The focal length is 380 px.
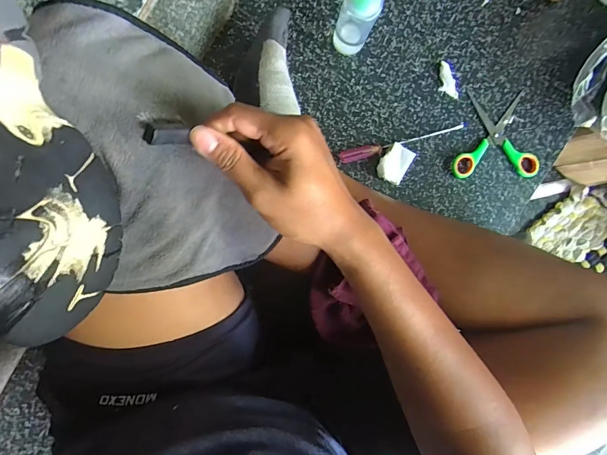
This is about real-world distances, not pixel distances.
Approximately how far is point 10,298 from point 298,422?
0.272 metres

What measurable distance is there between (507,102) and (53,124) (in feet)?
1.809

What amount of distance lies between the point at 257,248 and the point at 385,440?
0.789ft

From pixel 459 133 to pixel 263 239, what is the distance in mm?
337

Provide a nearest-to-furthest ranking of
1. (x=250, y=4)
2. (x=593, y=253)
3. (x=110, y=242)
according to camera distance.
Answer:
(x=110, y=242)
(x=250, y=4)
(x=593, y=253)

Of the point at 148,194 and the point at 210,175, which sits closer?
the point at 148,194

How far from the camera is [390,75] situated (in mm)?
534

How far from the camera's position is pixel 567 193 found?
701 millimetres

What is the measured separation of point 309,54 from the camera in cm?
52.7

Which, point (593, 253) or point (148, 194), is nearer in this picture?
point (148, 194)

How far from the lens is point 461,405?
11.54 inches

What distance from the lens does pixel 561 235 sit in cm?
71.2

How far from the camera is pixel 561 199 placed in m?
0.704

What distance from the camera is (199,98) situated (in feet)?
1.017

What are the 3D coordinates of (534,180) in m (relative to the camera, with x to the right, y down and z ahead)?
(0.333, -0.068, 0.550)

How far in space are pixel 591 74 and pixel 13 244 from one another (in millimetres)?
616

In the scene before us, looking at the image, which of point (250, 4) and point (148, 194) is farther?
point (250, 4)

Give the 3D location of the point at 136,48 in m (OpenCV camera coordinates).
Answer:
(-0.123, -0.132, 0.282)

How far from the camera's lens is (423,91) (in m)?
0.537

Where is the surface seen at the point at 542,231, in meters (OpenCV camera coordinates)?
(0.441, 0.007, 0.703)

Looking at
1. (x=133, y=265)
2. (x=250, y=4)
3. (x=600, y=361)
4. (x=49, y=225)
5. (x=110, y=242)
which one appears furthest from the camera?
(x=250, y=4)

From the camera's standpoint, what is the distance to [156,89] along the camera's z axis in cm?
28.5

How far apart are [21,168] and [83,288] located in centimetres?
8.4
